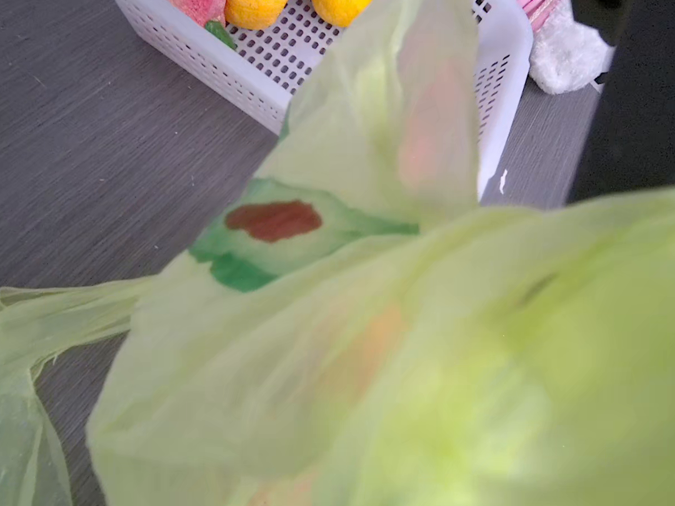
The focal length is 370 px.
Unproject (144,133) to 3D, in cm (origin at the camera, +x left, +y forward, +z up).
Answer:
(15.6, 30.6, 9.2)

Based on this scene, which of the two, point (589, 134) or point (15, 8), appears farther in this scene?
point (15, 8)

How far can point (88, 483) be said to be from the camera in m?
0.25

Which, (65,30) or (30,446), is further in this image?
(65,30)

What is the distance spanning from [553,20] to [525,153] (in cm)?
15.2

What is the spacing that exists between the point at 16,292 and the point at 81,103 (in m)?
0.14

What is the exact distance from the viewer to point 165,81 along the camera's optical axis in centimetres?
32.1

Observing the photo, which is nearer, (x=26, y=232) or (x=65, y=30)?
(x=26, y=232)

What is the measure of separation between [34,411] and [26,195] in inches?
5.32

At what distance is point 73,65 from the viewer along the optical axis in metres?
0.30

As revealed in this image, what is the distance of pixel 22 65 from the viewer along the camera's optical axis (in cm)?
28.7

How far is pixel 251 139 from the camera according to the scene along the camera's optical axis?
0.34m

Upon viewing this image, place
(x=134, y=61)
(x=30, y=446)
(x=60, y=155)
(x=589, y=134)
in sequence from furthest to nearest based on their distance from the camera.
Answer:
1. (x=134, y=61)
2. (x=60, y=155)
3. (x=30, y=446)
4. (x=589, y=134)

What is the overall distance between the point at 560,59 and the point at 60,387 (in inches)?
22.79

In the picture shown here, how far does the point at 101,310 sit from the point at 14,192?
103mm

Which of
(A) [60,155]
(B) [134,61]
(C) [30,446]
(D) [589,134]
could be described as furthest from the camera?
(B) [134,61]

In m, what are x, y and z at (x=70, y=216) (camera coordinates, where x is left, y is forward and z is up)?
(0.191, 0.278, 0.026)

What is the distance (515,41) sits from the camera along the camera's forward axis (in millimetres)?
335

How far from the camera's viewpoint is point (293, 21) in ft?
1.22

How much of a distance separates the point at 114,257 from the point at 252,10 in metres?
0.22

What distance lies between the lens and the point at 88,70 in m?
0.30

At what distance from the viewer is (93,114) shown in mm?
296

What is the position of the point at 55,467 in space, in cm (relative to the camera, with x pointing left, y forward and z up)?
(17.3, 24.9, -12.3)
